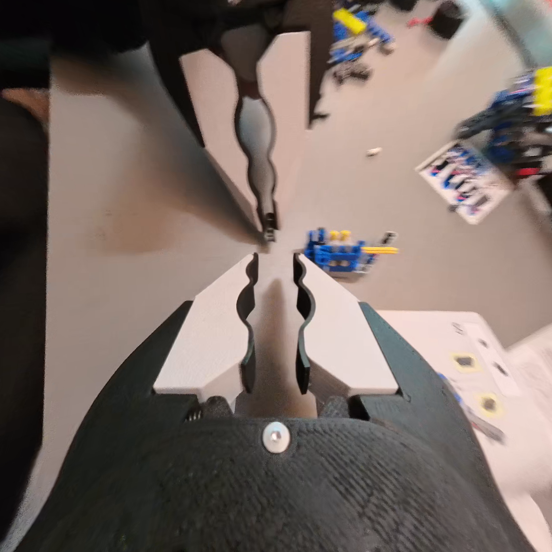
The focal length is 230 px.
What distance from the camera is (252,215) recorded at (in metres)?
0.16

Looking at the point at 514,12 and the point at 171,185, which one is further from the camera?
the point at 514,12

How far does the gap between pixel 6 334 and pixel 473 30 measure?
0.63 m

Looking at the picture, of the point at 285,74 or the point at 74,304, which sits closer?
the point at 285,74

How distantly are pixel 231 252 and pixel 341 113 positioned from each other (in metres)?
0.20

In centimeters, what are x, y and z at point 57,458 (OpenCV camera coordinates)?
(-11.8, 9.9, 12.6)

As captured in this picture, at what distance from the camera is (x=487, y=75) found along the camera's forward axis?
31.0 centimetres

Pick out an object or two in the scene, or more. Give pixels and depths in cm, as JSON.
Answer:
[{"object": "small white pin", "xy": [373, 151], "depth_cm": 22.8}]

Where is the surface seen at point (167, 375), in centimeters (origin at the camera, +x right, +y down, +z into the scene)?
(-3.1, 2.8, 6.6)

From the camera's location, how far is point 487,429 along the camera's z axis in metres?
0.15

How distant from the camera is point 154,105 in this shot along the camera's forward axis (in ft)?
0.68

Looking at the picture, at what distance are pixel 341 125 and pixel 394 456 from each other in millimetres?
274

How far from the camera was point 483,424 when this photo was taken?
0.485 ft

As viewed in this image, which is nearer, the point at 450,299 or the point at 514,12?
the point at 450,299

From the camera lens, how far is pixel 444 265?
0.683ft

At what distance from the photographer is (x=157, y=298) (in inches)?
6.26

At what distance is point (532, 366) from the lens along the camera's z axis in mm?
189

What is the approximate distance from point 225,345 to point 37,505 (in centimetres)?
15.5
